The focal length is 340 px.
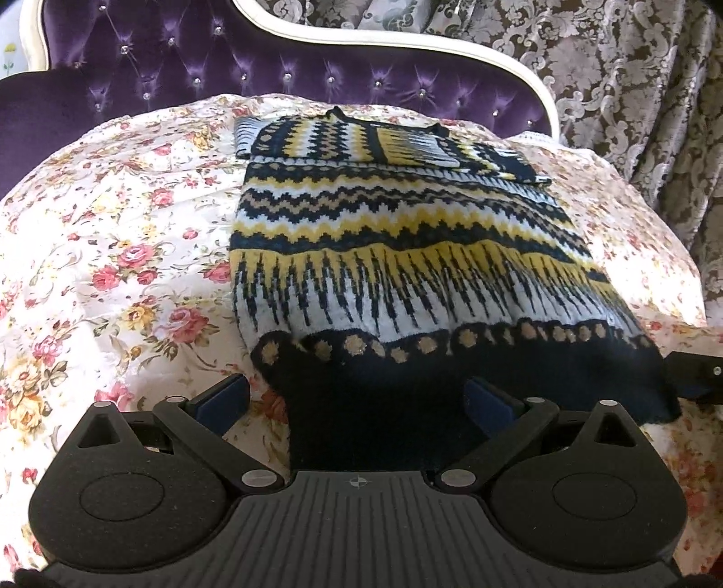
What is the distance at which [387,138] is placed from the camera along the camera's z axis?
37.9 cm

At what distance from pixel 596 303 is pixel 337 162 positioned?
0.264 metres

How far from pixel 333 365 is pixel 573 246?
30.3 centimetres

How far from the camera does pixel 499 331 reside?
18.1cm

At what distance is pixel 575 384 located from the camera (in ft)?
0.529

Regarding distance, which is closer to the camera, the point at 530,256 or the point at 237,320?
the point at 237,320

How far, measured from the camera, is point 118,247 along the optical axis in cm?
19.1

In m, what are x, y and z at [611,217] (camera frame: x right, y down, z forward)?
(0.405, -0.135, 0.411)

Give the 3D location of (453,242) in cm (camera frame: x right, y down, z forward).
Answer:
(7.0, -4.4, 23.6)

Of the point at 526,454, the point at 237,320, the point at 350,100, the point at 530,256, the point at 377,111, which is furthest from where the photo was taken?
the point at 350,100

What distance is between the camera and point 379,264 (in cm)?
21.0

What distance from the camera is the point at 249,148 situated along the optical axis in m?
0.305

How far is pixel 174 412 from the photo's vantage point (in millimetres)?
81

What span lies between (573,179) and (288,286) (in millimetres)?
591

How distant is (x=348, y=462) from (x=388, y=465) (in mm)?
16

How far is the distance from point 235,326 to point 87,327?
0.275ft

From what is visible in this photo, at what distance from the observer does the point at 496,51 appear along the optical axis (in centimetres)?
53.8

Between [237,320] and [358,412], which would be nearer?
[358,412]

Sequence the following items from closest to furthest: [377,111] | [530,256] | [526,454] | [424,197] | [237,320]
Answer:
[526,454], [237,320], [530,256], [424,197], [377,111]

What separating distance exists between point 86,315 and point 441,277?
0.214m

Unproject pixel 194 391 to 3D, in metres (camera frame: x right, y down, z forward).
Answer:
(-0.068, 0.037, 0.126)

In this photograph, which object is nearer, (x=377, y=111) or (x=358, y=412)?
(x=358, y=412)

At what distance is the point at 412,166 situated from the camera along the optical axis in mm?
328
